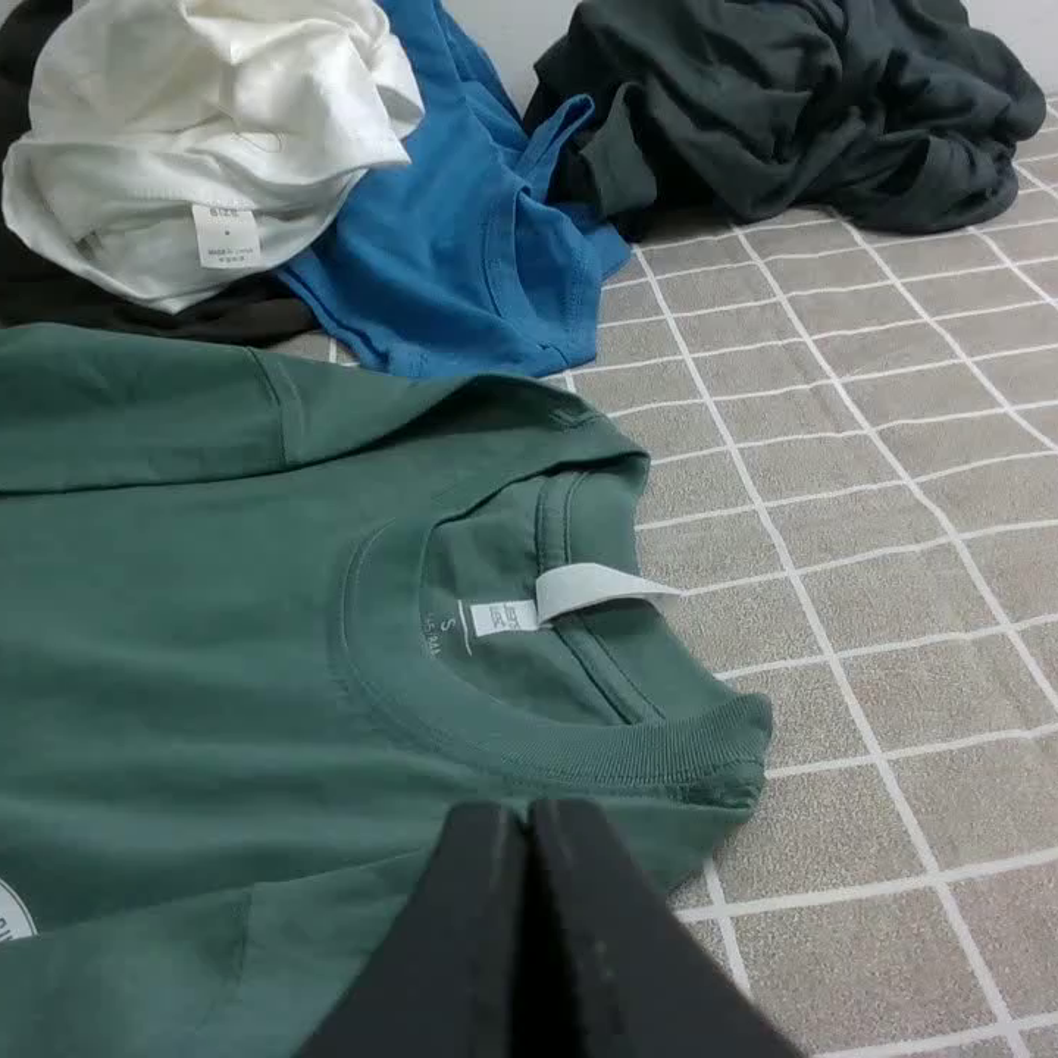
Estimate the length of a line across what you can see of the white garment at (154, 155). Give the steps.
Real size ≈ 18.8 cm
Edges: (8, 155), (407, 155)
Size in pixels = 407 − 8 = 399 px
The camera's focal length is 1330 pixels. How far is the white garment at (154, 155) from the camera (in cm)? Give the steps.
Depth = focal length × real size ÷ size in pixels = 1330 × 18.8 ÷ 399 = 62.7 cm
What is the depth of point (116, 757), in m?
0.369
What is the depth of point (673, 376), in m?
0.546
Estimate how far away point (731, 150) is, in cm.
64.2
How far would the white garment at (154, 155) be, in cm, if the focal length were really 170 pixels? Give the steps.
Depth = focal length × real size ÷ size in pixels = 170 × 18.8 ÷ 399 = 8.0 cm
